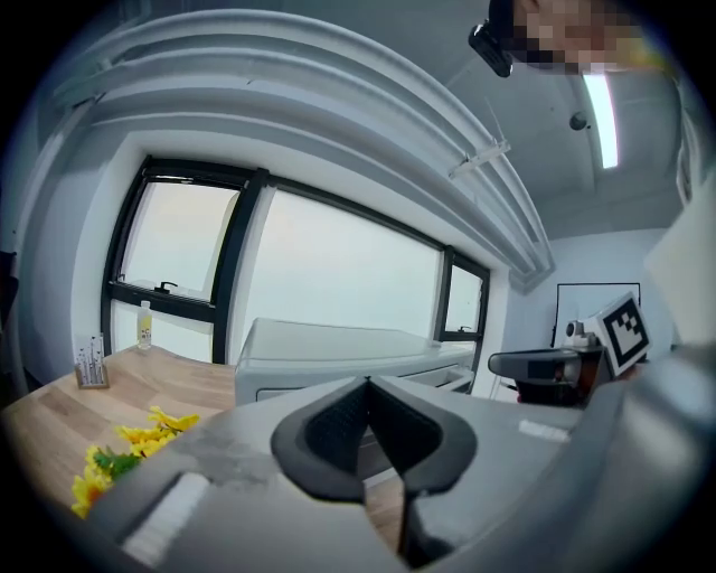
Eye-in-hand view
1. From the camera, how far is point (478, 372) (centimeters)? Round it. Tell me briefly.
Around 173 centimetres.
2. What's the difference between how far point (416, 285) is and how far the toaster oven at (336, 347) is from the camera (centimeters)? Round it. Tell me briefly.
Roughly 118 centimetres farther from the camera.
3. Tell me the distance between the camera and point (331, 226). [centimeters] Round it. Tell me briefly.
111 centimetres, roughly.
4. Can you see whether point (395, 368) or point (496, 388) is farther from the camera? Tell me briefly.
Point (496, 388), by depth.
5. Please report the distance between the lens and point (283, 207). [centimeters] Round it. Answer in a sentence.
Its depth is about 97 centimetres.
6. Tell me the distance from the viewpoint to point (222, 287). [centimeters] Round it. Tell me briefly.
Depth: 75 centimetres.
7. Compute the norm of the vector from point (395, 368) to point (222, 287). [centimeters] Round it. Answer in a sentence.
My estimate is 96 centimetres.
